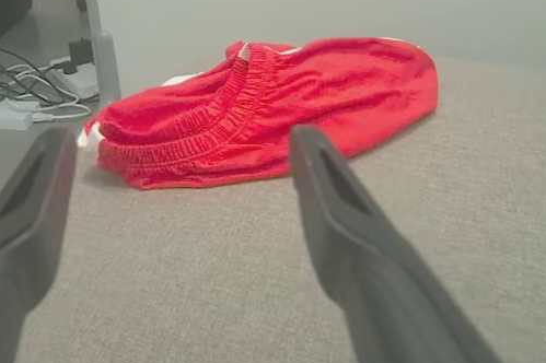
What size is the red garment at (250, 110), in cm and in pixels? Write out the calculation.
Actual size ≈ 26.7 cm
Edges: (96, 132), (437, 84)
Size in pixels = √((437 − 96)² + (132 − 84)²) = 344 px
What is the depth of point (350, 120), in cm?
37.1
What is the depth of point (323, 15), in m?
0.857
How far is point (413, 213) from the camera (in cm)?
30.3
